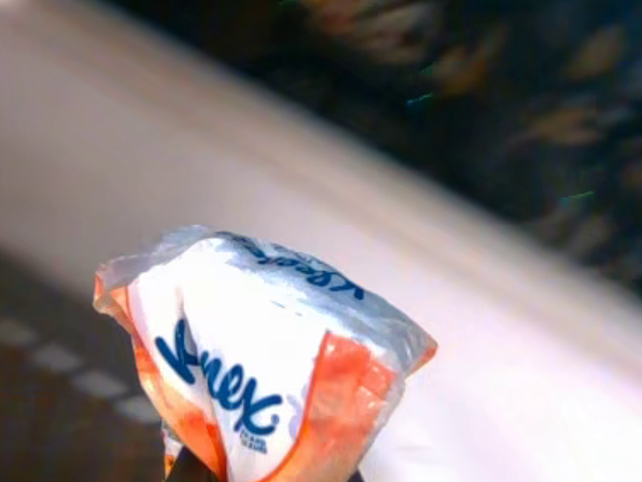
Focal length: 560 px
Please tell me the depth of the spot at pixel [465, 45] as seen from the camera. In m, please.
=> The camera is 0.497 m from the spot at pixel [465, 45].
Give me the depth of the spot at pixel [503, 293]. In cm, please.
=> Approximately 43.7 cm.
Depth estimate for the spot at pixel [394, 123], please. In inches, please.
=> Its depth is about 20.5 in.
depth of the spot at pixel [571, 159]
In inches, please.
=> It's roughly 19.8 in from the lens.
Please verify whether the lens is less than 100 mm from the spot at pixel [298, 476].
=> Yes
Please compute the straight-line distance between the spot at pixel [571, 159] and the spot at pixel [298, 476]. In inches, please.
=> About 19.6 in, straight-line.
